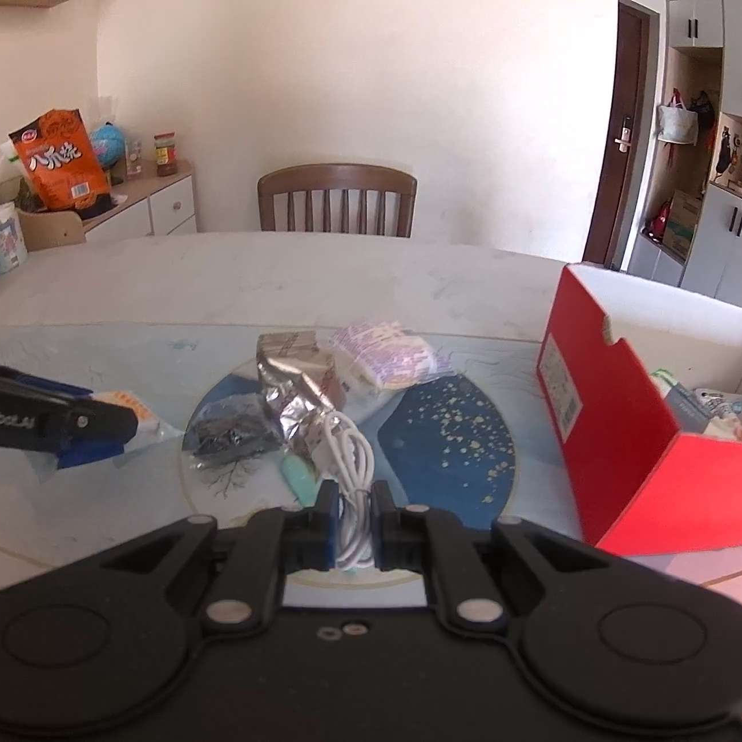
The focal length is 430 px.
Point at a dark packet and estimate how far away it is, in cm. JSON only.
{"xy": [229, 434], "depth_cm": 27.7}
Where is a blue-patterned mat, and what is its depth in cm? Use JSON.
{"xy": [452, 434], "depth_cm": 31.0}
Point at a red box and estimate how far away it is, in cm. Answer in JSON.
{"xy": [623, 434], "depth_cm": 20.7}
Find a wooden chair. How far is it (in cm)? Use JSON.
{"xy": [337, 178], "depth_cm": 109.8}
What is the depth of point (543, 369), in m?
0.358
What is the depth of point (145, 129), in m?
1.049
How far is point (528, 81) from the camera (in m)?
0.921
